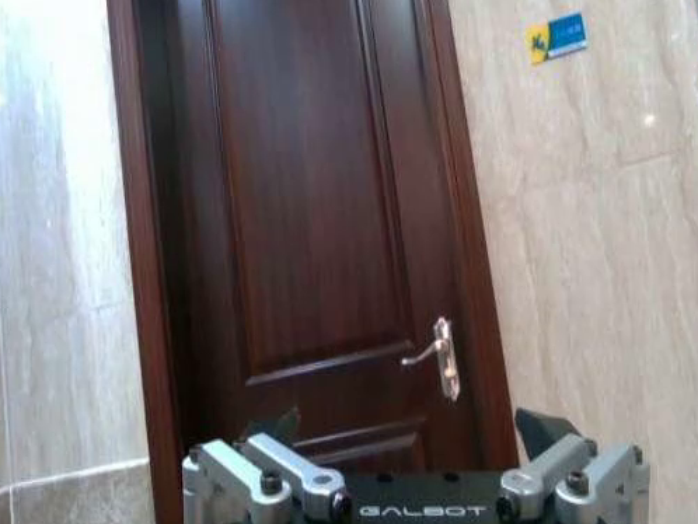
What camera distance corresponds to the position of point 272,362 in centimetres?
113.1

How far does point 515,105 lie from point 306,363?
0.652 m

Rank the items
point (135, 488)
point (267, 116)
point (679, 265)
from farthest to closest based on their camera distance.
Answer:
point (267, 116), point (135, 488), point (679, 265)

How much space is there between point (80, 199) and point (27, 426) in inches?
16.94

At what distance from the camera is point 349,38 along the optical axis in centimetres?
115.7

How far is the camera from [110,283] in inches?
45.00

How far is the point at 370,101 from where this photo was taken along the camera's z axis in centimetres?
113.1

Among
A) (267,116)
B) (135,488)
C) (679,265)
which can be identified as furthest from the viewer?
(267,116)

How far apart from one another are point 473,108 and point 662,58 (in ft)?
1.295

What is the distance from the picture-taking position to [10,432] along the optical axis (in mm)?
1158

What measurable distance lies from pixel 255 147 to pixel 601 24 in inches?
32.68

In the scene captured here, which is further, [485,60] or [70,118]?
[70,118]

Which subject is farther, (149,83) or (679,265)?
(149,83)

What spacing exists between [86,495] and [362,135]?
35.51 inches

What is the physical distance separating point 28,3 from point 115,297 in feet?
2.065

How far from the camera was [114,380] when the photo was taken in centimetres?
111.7

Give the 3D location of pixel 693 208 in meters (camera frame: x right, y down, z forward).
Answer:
(0.690, -0.082, 0.862)

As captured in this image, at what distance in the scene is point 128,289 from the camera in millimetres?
1132

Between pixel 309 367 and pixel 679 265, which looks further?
pixel 309 367

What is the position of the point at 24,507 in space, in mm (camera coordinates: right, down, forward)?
(-758, 433, 1119)

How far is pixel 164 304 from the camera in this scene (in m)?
1.093

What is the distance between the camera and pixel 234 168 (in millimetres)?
1195

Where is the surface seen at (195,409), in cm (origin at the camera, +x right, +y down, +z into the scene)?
(-37.1, 27.0, 113.3)
